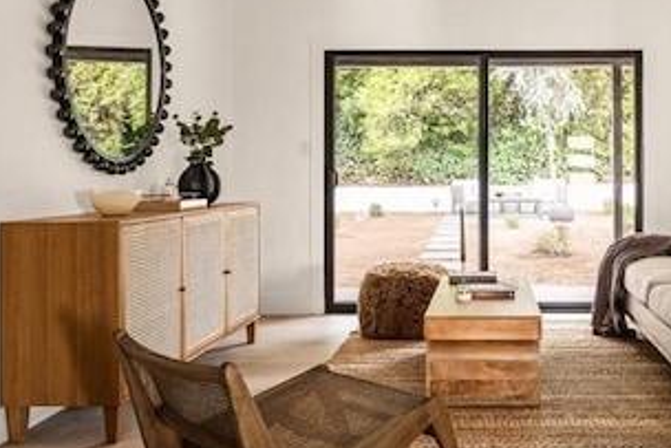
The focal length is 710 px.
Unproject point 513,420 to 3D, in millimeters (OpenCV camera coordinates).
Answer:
(753, 823, 2967)

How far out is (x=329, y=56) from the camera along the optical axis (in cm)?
535

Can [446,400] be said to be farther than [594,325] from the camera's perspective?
No

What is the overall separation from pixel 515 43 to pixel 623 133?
1.06 meters

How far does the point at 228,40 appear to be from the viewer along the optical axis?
5398 millimetres

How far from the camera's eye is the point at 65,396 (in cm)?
306

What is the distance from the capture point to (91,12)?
11.8ft

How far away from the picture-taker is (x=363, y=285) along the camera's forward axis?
467 centimetres

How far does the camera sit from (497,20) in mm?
5036

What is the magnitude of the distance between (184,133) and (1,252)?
4.90 ft

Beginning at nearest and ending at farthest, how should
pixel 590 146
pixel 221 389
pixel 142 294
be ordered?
pixel 221 389 → pixel 142 294 → pixel 590 146

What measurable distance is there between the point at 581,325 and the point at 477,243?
1021mm

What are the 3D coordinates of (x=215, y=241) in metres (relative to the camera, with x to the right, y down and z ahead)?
(-0.59, 0.08, 3.95)

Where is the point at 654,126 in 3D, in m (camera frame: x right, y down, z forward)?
(2.35, -0.71, 4.87)

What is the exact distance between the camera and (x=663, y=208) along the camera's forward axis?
4899 millimetres

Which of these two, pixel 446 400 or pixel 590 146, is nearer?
pixel 446 400

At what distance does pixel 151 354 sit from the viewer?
2201 millimetres

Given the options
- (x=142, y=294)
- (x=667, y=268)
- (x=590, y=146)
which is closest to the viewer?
(x=142, y=294)

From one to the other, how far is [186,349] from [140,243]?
0.68m

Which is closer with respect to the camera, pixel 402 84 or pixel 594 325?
pixel 594 325

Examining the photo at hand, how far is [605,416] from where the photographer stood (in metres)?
2.94

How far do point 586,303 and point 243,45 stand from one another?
3207mm

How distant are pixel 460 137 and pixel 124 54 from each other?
7.82ft
